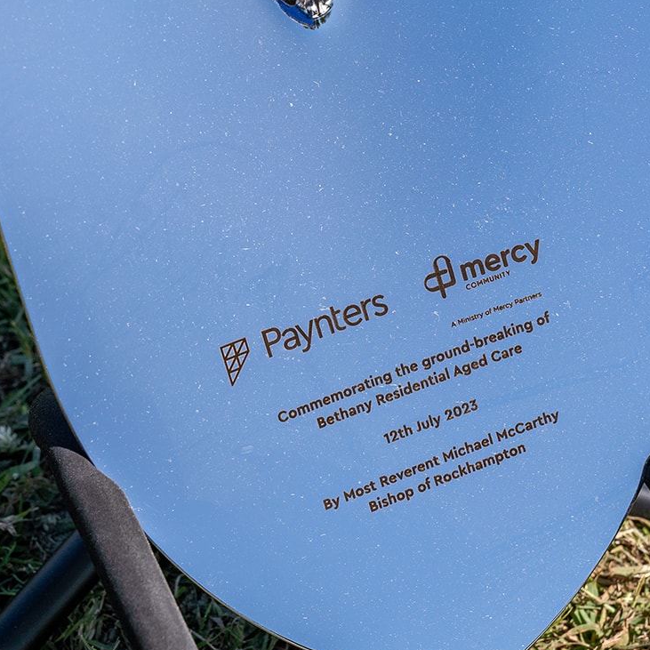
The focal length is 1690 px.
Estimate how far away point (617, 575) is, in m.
0.663
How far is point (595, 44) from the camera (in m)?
0.564
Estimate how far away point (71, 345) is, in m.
0.521
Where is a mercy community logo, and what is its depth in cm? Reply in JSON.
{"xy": [478, 268], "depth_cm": 55.8}
